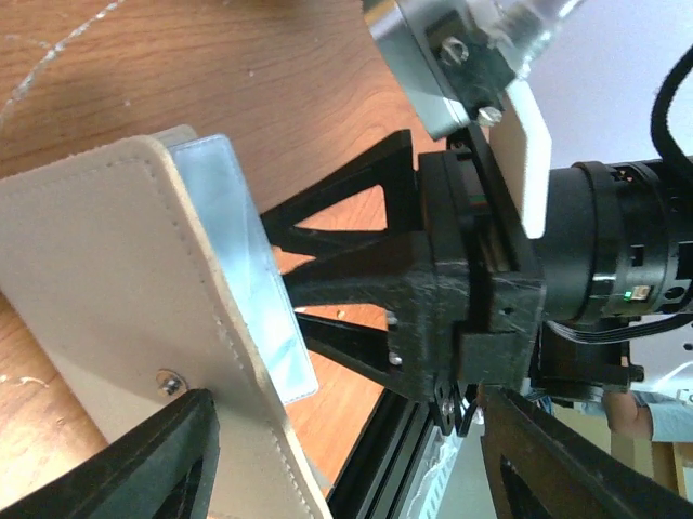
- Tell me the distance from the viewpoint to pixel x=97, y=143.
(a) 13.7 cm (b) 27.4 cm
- a
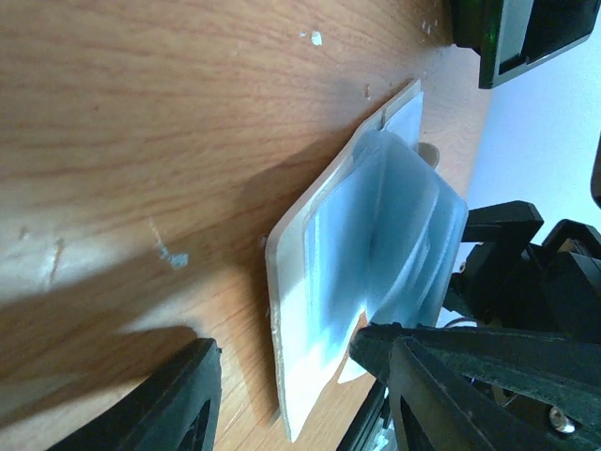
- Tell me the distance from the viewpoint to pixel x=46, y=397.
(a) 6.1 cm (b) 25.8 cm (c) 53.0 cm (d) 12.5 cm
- a
